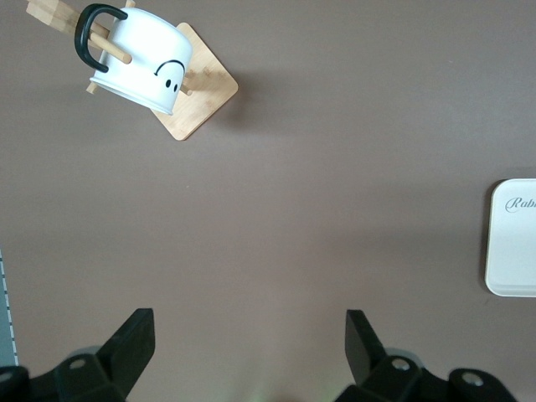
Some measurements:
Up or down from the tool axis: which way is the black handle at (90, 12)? up
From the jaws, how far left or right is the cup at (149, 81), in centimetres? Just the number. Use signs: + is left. 11.9
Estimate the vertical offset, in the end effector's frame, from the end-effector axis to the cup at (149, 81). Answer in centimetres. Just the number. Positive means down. -17.6
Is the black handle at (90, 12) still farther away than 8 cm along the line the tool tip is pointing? Yes.
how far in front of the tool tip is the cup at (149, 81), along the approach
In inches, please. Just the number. 7.7
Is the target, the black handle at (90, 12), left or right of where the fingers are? left
